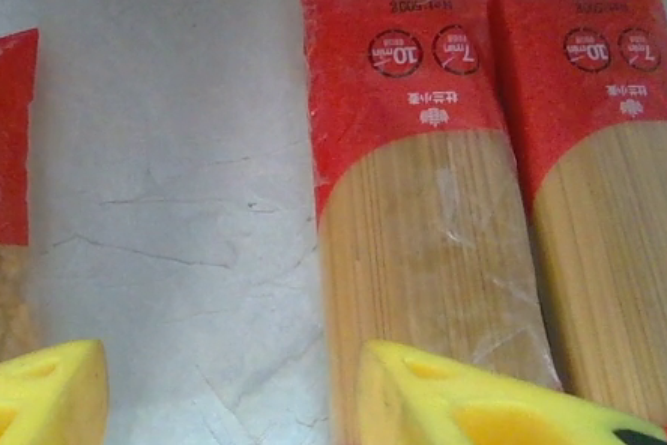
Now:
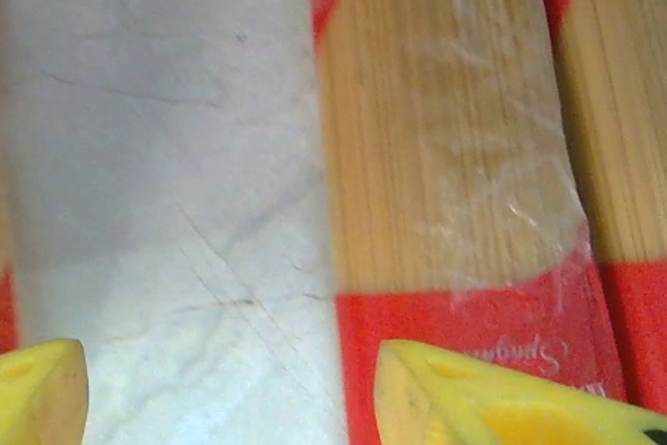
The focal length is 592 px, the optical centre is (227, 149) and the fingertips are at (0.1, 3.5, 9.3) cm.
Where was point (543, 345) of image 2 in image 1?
out of view
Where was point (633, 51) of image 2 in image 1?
[598, 230]
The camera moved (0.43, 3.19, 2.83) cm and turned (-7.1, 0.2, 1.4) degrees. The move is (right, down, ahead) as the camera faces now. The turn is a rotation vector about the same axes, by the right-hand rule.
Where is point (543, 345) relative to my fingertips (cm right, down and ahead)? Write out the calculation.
In image 1: out of view, so can't triangulate
Depth ≈ 17.0 cm
Right of the camera = (x - centre x) × depth / focal length = (543 - 227) × 17.0 / 592 = 9.1 cm
Down from the camera = (y - centre y) × depth / focal length = (345 - 149) × 17.0 / 592 = 5.6 cm
Offset = (right, down, depth) - fingertips = (9.1, 5.6, 17.0) - (0.1, 3.5, 9.3) = (9.0, 2.1, 7.7) cm
Between the fingers? no
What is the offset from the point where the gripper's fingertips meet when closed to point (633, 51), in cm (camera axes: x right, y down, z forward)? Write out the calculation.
In image 1: (598, 230)
Lens distortion: small
Without the rotation = (598, 230) rotated by (7.1, -0.2, -1.4) degrees = (593, 147)
Disparity in y = 147 - 51 = 96 px
Pixels from centre = 147 - 149 = -2 px
Depth = (focal length × move down - pixels from centre × move ahead) / disparity = (592 × 3.19 - (-2) × 2.83) / 96 = (1888.48 - (-5.66)) / 96 = 1894.14 / 96 = 19.7 cm
Right of the camera ≈ 13.7 cm
Down from the camera ≈ -3.3 cm
Offset = (right, down, depth) - fingertips = (13.7, -3.3, 19.7) - (0.1, 3.5, 9.3) = (13.6, -6.8, 10.4) cm
Between the fingers? no
